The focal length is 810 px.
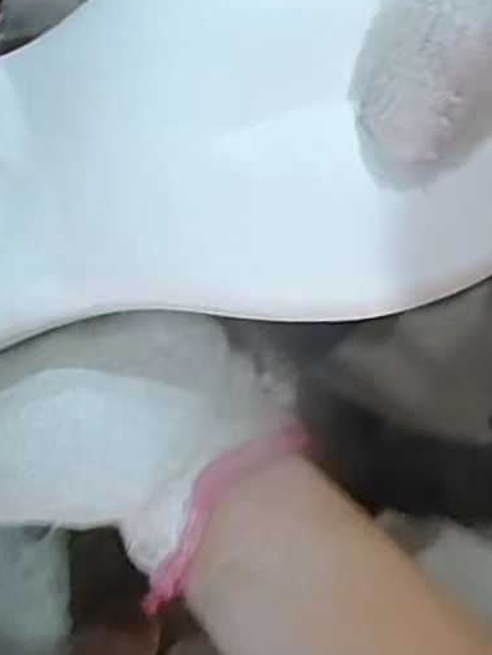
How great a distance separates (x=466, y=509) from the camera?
1.177ft

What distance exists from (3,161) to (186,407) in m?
0.092

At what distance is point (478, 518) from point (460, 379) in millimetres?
58

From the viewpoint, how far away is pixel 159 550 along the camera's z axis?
247 mm

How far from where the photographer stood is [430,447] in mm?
376

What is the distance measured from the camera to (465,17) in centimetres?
22.0

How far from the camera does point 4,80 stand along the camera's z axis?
0.231 meters

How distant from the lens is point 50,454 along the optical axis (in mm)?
231

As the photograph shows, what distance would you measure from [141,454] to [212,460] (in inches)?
0.89

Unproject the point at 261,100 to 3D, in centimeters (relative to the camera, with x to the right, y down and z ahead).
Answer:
(0.4, -6.7, 23.6)

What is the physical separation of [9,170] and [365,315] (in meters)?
0.112

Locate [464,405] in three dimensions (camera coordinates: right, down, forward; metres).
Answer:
(0.091, 0.032, 0.364)

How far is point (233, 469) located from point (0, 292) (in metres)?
0.088

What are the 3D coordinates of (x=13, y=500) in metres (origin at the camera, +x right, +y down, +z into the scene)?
(-0.068, 0.050, 0.234)

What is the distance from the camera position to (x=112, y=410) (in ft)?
0.783

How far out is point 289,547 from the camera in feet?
0.831

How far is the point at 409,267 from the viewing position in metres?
0.239
